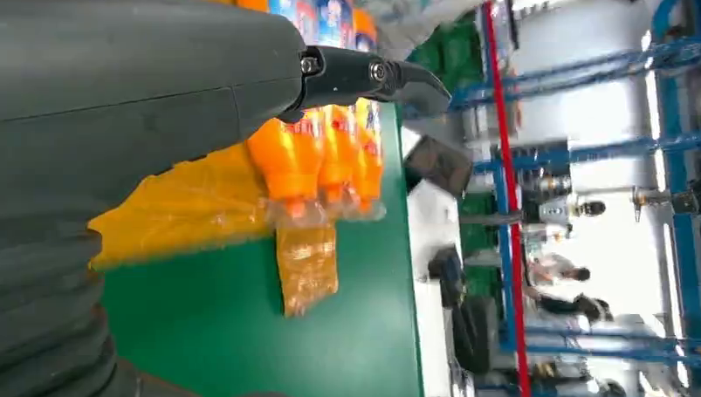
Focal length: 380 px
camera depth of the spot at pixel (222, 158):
376 mm.
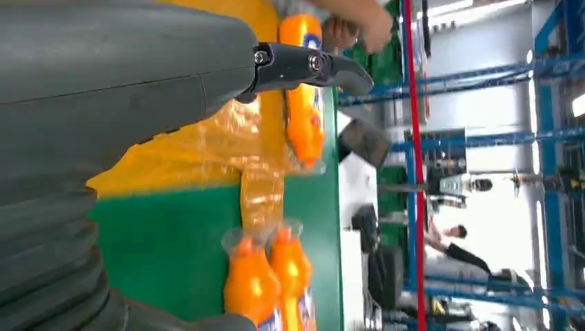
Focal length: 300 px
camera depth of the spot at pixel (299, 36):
579 mm.
